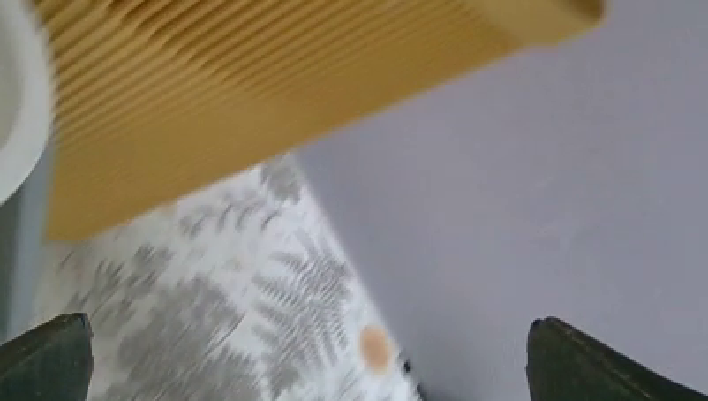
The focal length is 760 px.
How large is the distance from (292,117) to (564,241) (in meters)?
0.399

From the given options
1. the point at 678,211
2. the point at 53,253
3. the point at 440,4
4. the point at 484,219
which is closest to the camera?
the point at 440,4

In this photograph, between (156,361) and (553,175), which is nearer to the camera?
(156,361)

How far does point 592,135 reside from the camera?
605 millimetres

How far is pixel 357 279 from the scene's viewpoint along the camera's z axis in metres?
0.647

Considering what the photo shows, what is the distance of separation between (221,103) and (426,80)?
0.261 ft

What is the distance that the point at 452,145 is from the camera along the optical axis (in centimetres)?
65.3

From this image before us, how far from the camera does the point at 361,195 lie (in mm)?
693

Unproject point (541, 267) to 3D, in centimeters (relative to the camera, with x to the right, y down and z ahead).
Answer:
(16.1, 5.9, 66.2)

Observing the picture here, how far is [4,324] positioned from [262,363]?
26.1 cm

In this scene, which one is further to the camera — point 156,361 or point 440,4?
point 156,361

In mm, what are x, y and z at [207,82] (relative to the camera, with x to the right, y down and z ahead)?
(-52, -41, 267)

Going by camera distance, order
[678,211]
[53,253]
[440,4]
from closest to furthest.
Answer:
[440,4] < [53,253] < [678,211]

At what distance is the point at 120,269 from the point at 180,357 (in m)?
0.066

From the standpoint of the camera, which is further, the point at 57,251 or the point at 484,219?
the point at 484,219

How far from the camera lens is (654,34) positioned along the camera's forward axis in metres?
0.563

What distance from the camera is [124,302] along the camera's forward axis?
1.441 feet

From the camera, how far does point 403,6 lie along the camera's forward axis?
0.243 m

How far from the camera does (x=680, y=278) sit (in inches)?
24.29

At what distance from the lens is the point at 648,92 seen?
1.897 ft

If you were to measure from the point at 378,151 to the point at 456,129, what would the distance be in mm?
73

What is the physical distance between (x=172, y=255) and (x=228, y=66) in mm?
249

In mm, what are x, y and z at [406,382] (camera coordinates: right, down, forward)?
(45, 158, 655)
